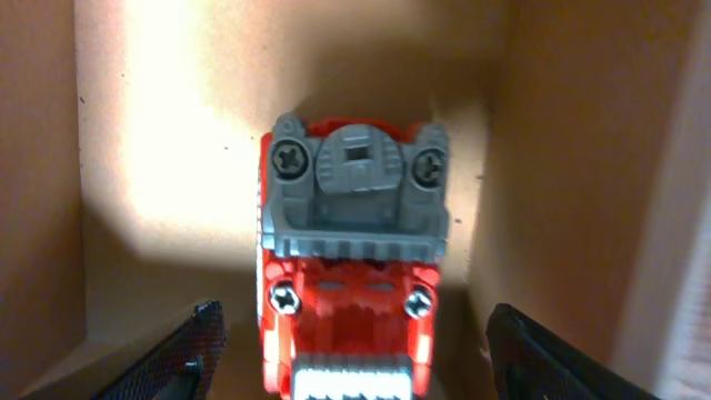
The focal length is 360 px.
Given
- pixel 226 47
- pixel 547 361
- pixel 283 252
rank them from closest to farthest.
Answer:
pixel 547 361, pixel 283 252, pixel 226 47

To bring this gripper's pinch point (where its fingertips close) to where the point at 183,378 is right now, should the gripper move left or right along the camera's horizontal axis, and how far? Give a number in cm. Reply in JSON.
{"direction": "left", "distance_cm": 3.8}

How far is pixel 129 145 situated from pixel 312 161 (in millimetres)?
104

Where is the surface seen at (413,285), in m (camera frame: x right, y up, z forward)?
(0.018, -0.025, 0.104)

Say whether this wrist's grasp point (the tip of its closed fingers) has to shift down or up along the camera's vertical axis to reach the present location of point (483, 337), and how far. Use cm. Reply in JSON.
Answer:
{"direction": "down", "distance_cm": 2.4}

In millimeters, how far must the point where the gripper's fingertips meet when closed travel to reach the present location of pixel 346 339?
10

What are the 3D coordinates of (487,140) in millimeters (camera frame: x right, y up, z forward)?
(61, 26, 162)

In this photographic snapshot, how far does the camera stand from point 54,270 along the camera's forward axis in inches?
5.70

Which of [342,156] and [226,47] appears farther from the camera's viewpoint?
[226,47]

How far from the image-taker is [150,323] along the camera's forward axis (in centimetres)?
17.2

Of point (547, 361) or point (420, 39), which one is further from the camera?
point (420, 39)

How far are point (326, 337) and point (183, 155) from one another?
10.6 cm

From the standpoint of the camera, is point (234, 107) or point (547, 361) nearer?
point (547, 361)

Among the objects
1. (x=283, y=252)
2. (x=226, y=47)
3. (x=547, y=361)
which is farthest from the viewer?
(x=226, y=47)

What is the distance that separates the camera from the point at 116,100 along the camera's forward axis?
153 millimetres

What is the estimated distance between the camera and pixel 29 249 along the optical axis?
13.1 centimetres

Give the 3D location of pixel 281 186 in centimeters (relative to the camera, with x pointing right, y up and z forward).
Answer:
(-1.9, 0.3, 10.0)

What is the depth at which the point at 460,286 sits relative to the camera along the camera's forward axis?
6.81 inches

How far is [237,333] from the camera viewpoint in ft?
0.568

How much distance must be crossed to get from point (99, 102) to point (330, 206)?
12.2 centimetres

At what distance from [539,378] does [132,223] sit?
0.167 m

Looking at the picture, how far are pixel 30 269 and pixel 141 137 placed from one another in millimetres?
64

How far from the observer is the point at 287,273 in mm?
101

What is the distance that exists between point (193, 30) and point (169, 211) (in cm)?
7.9

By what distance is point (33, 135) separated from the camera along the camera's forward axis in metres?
0.130

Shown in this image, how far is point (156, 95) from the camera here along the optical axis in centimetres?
15.4

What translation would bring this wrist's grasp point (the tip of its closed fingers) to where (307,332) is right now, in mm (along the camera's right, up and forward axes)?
(-13, -3, 7)
